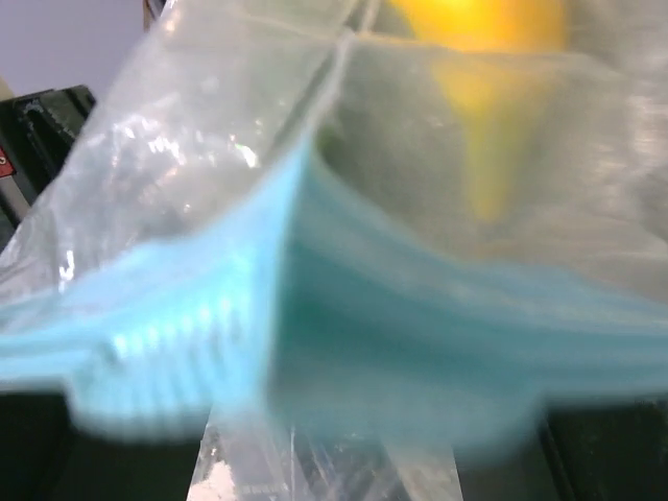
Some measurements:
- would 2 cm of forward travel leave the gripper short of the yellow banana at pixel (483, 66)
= yes
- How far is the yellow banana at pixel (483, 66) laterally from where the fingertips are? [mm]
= right: 47
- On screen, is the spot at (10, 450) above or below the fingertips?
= below
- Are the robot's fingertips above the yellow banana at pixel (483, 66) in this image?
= no
